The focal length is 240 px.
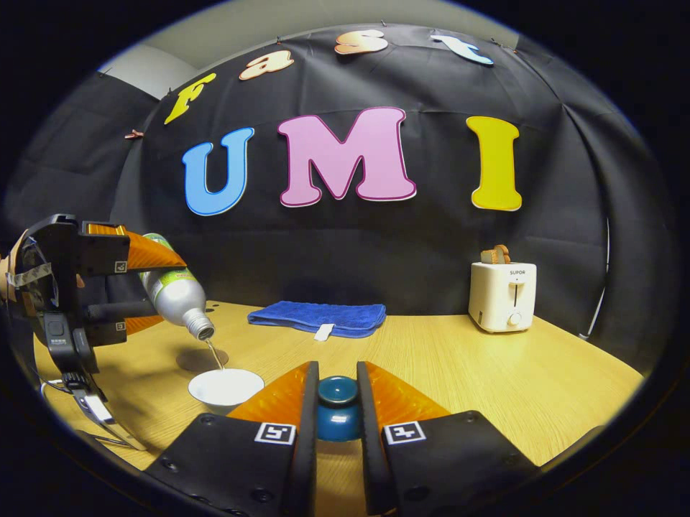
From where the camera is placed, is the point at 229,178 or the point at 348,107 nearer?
the point at 348,107

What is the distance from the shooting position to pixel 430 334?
469 millimetres

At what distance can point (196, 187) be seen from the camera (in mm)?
700

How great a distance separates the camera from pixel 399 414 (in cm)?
7.4

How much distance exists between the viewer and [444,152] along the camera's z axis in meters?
0.50

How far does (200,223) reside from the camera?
0.73 metres

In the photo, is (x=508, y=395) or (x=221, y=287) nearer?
(x=508, y=395)

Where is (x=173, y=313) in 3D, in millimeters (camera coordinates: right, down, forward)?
(-192, 69, 199)

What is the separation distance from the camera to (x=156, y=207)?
77.8 centimetres

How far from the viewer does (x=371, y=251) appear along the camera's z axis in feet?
2.05

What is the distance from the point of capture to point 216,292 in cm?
79.8

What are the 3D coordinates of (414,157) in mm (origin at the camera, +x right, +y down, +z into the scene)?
(182, -298, 530)

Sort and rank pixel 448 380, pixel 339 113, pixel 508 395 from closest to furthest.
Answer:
pixel 508 395 → pixel 448 380 → pixel 339 113

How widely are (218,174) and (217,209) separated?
142mm

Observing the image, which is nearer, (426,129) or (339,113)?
(426,129)

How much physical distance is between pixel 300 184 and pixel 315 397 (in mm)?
626

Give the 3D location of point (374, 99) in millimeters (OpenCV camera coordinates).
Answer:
(90, -527, 517)

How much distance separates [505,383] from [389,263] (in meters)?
0.46

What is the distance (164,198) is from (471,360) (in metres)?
1.20

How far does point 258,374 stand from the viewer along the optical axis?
30.4 centimetres

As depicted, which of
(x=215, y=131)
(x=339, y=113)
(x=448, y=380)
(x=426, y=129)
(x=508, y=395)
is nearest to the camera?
(x=508, y=395)

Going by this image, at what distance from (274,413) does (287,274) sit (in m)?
0.65

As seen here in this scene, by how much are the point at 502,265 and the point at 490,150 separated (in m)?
0.34
